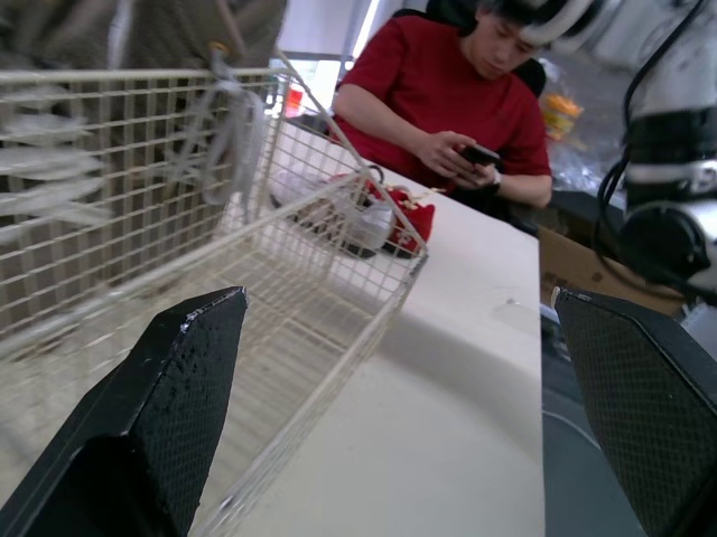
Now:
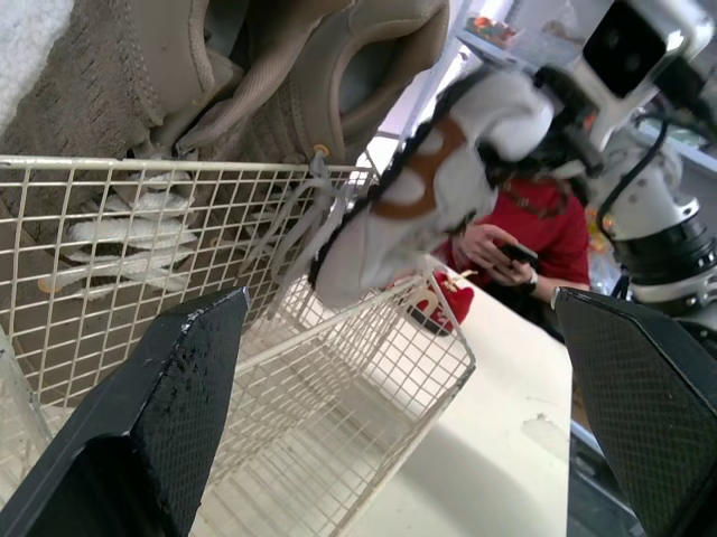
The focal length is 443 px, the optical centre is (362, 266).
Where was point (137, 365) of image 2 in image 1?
on the gripper
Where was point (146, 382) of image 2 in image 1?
on the gripper
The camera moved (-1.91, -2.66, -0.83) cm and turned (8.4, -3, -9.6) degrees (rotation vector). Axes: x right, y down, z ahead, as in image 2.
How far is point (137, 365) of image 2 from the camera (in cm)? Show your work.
Same point in image 1: it moves with the camera, so can't triangulate
Estimated depth ≈ 6.3 cm
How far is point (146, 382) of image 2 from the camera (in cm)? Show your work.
Same point in image 1: it moves with the camera, so can't triangulate
Estimated depth ≈ 6.0 cm
